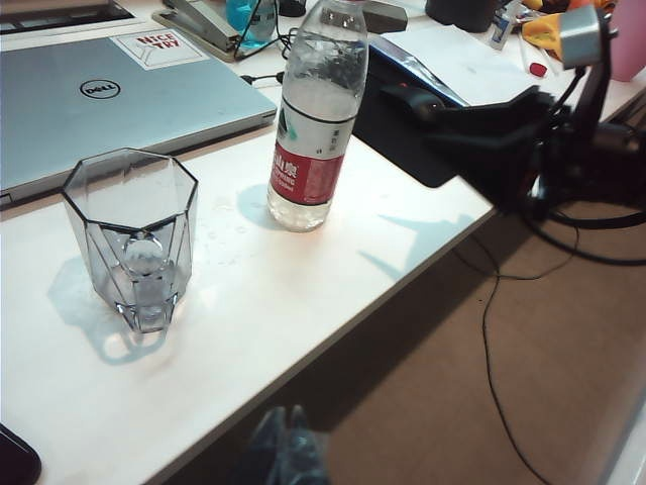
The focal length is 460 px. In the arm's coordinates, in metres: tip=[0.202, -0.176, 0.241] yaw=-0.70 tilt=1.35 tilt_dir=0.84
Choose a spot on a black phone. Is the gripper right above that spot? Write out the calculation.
Black phone: pixel (18, 459)
Where the gripper would land: below the picture
Gap right in the picture ≈ -0.137 m
Gap up in the picture ≈ 0.062 m
Picture right, in the arm's axes = (cos(yaw), sin(yaw)) = (cos(-0.70), sin(-0.70)) = (0.765, -0.644)
Picture up, in the arm's axes = (-sin(yaw), cos(yaw)) = (0.644, 0.765)
Move = gap right × picture right + gap up × picture up = -0.137 × (0.765, -0.644) + 0.062 × (0.644, 0.765) = (-0.065, 0.136) m
Target = tip + move = (0.202, -0.176) + (-0.065, 0.136) = (0.137, -0.040) m
Distance to move = √((-0.065)² + 0.136²) = 0.151 m
Lined up (within 0.02 m)? 0.151 ≥ 0.02, so no
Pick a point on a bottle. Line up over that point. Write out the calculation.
Bottle: pixel (324, 81)
Where the gripper would land: below the picture
Gap right in the picture ≈ 0.006 m
Gap up in the picture ≈ 0.273 m
Picture right, in the arm's axes = (cos(yaw), sin(yaw)) = (cos(-0.70), sin(-0.70)) = (0.765, -0.644)
Picture up, in the arm's axes = (-sin(yaw), cos(yaw)) = (0.644, 0.765)
Move = gap right × picture right + gap up × picture up = 0.006 × (0.765, -0.644) + 0.273 × (0.644, 0.765) = (0.180, 0.205) m
Target = tip + move = (0.202, -0.176) + (0.180, 0.205) = (0.382, 0.029) m
Distance to move = √(0.180² + 0.205²) = 0.273 m
Lined up to begin with (within 0.02 m)? 0.273 ≥ 0.02, so no
